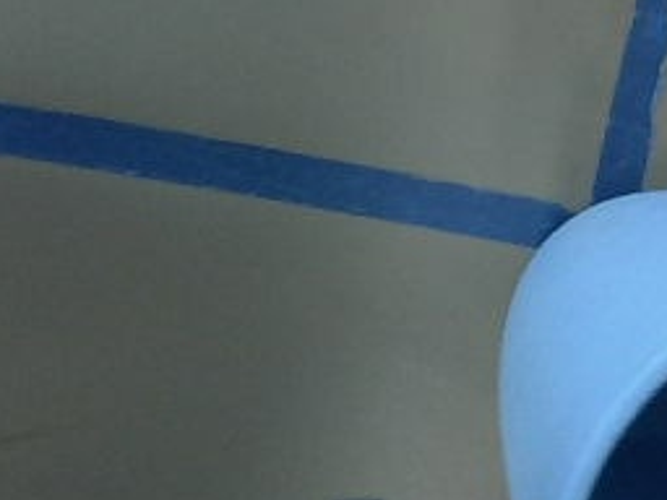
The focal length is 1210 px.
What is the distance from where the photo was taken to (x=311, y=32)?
282 millimetres

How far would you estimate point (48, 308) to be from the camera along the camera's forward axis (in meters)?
0.298

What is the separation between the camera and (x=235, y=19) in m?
0.281

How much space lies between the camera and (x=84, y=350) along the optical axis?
300 mm

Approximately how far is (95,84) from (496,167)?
96 mm

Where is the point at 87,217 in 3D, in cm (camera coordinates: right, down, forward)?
(-5.7, -0.8, 29.2)

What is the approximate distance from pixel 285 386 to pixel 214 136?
63mm

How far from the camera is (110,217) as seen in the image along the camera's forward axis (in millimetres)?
292

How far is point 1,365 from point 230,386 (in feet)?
0.177

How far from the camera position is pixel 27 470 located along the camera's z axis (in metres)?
0.308

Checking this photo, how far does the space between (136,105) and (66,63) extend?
18mm

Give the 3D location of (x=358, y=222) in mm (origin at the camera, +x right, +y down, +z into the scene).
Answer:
(6, -7, 291)

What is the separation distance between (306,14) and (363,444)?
0.107 meters

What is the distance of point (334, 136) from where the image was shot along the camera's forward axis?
0.287m

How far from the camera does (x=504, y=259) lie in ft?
0.959

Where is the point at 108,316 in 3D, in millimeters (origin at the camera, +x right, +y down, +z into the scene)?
(-53, 15, 298)

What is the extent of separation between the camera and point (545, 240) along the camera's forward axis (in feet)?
0.930
